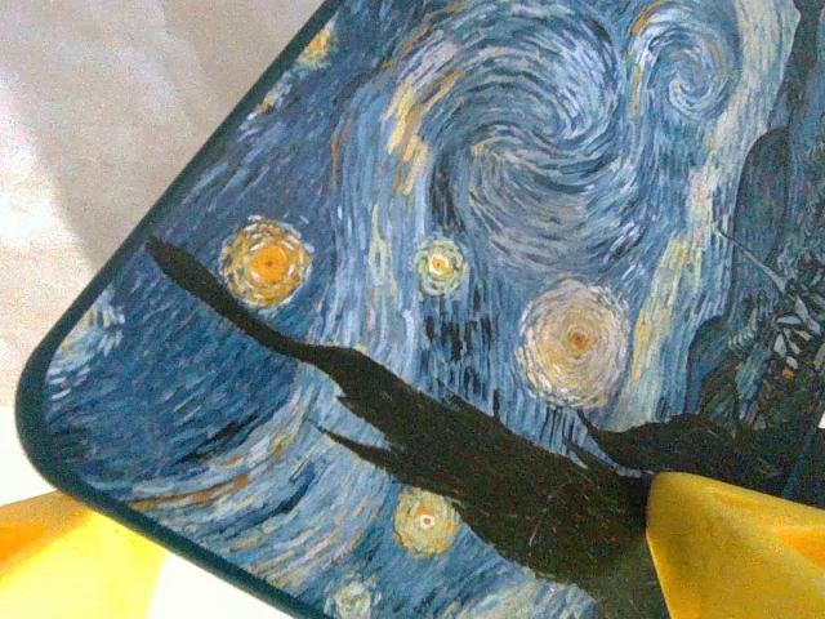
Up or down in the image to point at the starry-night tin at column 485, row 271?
up

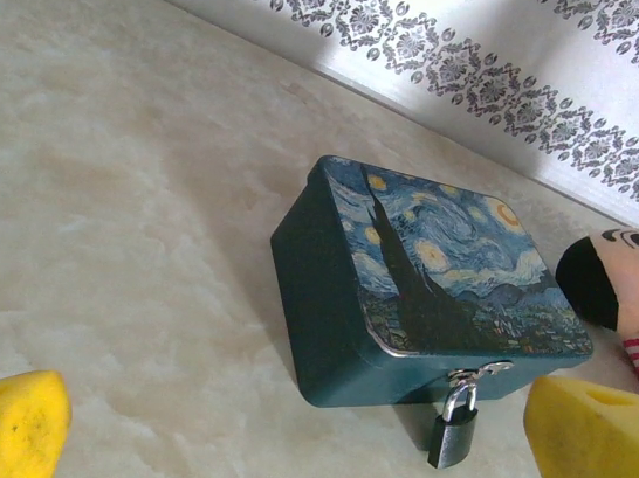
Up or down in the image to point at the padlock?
down

